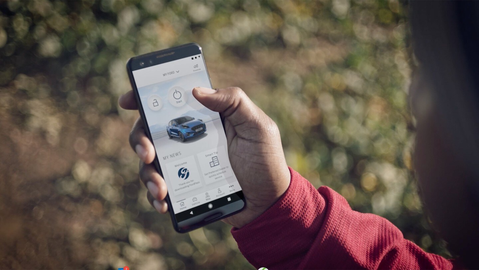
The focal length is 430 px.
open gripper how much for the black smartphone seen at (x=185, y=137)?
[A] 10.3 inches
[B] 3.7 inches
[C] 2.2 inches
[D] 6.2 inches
C
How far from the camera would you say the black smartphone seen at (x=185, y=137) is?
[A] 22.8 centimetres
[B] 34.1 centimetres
B
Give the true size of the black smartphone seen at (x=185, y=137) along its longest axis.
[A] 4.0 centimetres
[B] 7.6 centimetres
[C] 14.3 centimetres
C
